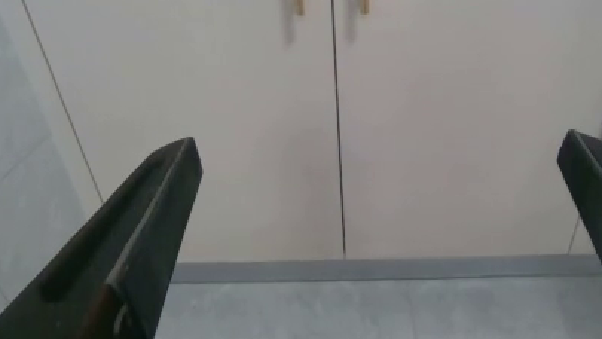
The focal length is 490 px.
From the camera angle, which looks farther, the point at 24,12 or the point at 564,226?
the point at 564,226

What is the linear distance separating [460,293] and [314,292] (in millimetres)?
288

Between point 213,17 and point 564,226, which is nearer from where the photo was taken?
point 213,17

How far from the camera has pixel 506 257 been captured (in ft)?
2.832

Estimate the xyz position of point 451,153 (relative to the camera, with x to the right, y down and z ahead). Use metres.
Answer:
(0.236, -0.024, 0.742)

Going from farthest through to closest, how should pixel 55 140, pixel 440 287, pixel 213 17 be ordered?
1. pixel 440 287
2. pixel 55 140
3. pixel 213 17

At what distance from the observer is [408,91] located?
27.08 inches

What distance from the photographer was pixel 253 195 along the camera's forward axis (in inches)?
32.29

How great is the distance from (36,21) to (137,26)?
134mm

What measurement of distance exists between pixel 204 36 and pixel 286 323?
550 mm

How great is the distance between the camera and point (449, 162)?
753 mm

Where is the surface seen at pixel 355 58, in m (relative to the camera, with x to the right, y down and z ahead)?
(0.077, -0.152, 0.667)

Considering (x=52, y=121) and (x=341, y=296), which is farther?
(x=341, y=296)

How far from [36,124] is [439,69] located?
587 mm

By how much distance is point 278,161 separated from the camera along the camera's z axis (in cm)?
77.6

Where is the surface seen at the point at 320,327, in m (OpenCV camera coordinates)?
(0.038, 0.300, 0.913)

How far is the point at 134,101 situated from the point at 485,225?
60.4 cm

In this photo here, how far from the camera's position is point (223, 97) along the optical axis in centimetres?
71.7

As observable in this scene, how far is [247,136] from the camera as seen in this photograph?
0.753 metres

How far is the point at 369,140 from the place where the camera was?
74.1cm

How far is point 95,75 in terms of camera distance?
2.342 ft

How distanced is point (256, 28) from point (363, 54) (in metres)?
0.147

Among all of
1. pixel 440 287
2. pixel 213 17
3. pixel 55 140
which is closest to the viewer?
pixel 213 17
